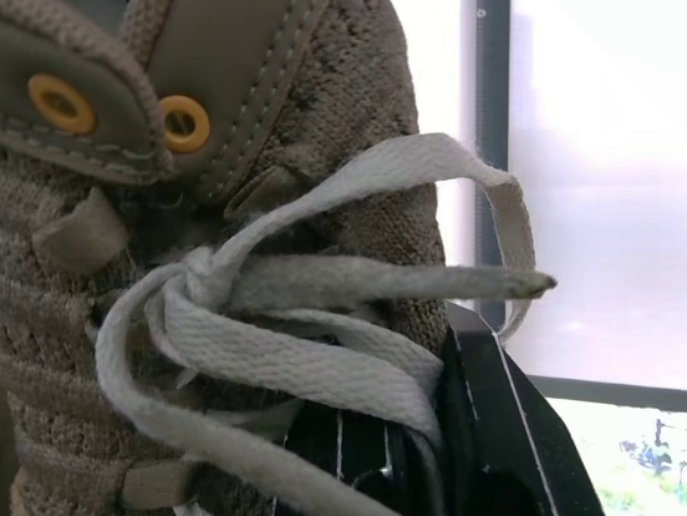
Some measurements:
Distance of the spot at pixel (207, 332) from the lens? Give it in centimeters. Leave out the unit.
6.5

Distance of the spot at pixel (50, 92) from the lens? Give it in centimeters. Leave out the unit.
6.3

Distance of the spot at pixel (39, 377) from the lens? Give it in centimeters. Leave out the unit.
8.4

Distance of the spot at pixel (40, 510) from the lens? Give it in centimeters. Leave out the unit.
9.0

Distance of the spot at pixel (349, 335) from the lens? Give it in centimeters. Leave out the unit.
7.1

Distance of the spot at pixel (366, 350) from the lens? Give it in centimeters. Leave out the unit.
7.1

